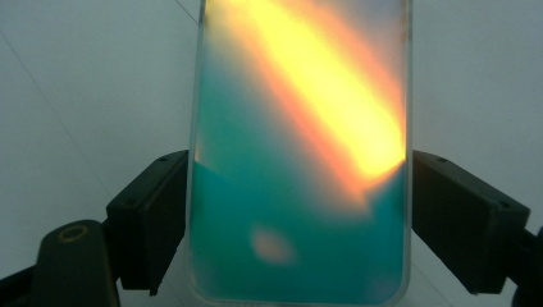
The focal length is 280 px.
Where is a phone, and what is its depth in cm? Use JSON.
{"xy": [299, 230], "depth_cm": 8.2}
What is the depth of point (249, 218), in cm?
8.2
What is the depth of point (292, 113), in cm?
8.5
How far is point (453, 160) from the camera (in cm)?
13.7
